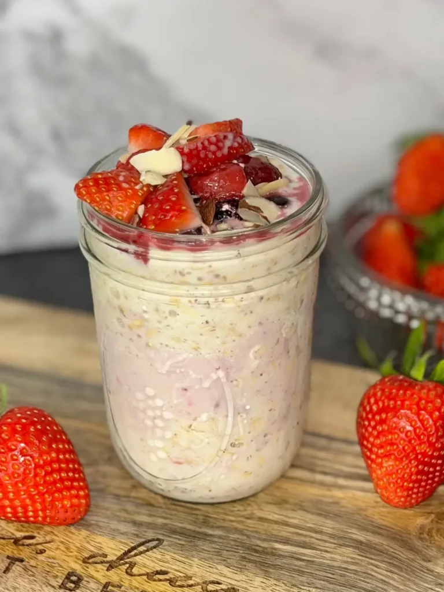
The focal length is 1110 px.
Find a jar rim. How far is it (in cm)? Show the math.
Pixel: (252, 233)
Opposite edges: (85, 219), (324, 189)
Span in the image = √((324 - 85)² + (219 - 189)²) = 241 px
True span ≈ 8.3 cm
Distance = focal length · true span / span in the image = 1110 · 8.3 / 241 = 38.2 cm
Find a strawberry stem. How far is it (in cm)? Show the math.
Pixel: (413, 348)
Opposite edges: (404, 375), (422, 321)
Span in the image = √((422 - 404)² + (375 - 321)²) = 57 px
True span ≈ 2.2 cm
Distance = focal length · true span / span in the image = 1110 · 2.2 / 57 = 42.8 cm
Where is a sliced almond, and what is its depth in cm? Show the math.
Pixel: (158, 161)
Opposite edges: (129, 162), (181, 161)
Span in the image = √((181 - 129)² + (162 - 161)²) = 52 px
True span ≈ 1.8 cm
Distance = focal length · true span / span in the image = 1110 · 1.8 / 52 = 38.4 cm
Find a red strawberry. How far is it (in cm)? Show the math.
Pixel: (113, 193)
Opposite edges: (74, 187), (145, 197)
Span in the image = √((145 - 74)² + (197 - 187)²) = 72 px
True span ≈ 2.4 cm
Distance = focal length · true span / span in the image = 1110 · 2.4 / 72 = 37.0 cm
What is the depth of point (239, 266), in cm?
36.5
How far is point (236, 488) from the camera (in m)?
0.417
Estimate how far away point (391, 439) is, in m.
0.404
